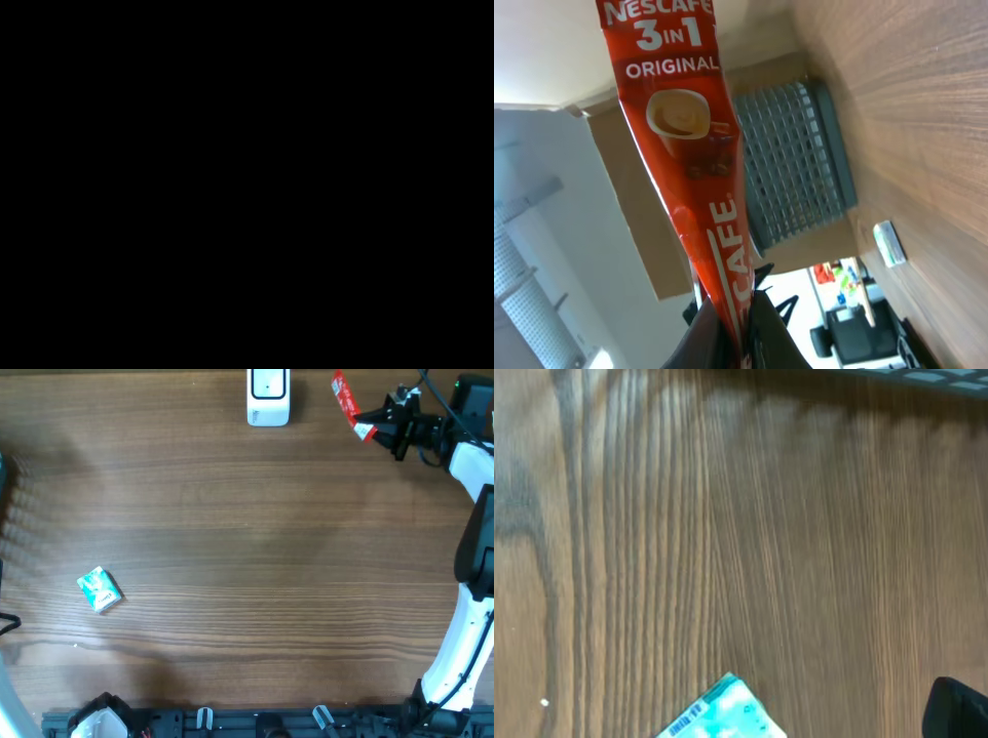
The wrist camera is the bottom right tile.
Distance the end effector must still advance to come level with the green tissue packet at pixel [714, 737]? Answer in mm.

Roughly 149 mm.

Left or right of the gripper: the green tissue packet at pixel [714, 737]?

Right.

